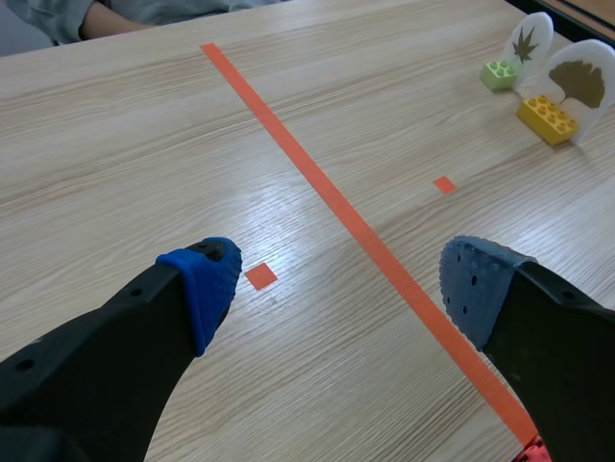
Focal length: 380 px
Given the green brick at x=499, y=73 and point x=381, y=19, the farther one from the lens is point x=381, y=19.
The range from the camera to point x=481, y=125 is forty-three centimetres.
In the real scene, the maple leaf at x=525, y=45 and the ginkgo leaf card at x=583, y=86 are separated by nine centimetres, point to point.
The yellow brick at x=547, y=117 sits forty-two centimetres from the camera.
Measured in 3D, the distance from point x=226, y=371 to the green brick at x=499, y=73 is forty-five centimetres.
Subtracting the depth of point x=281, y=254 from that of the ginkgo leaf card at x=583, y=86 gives eight centimetres.
